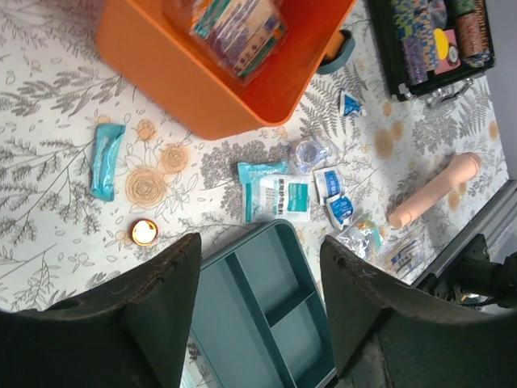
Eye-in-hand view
> Horizontally speaking, does the teal packet @ (111, 131) need to move left or right to be in the middle of the image?
Right.
> Horizontal direction for moving the white packet @ (277, 197) to the teal packet @ (111, 131)? (left/right)
Left.
> i want the tray @ (260, 322) where the white packet @ (277, 197) is. how far left/right, up/down and forward/back in camera terms?
Right 2.0 cm / up 14.4 cm / forward 2.3 cm.
> To bring the teal packet @ (111, 131) over to the tray @ (260, 322), does the robot need to move it down or up in the image?
Down.
